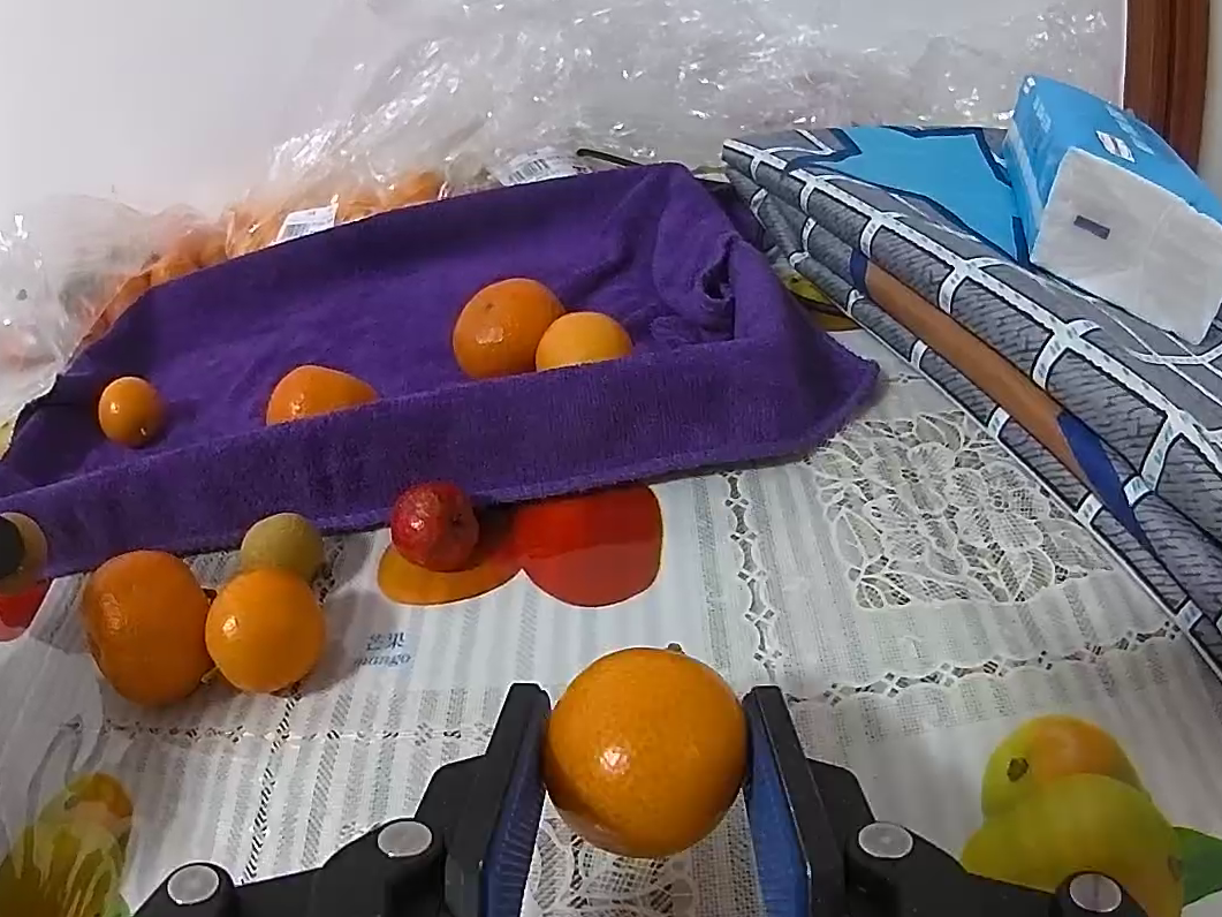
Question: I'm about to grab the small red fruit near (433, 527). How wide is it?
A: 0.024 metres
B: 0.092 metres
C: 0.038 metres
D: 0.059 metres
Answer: A

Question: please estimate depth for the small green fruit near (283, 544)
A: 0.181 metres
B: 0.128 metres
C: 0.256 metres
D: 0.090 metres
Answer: A

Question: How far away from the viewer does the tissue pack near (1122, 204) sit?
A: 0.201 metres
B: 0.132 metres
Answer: A

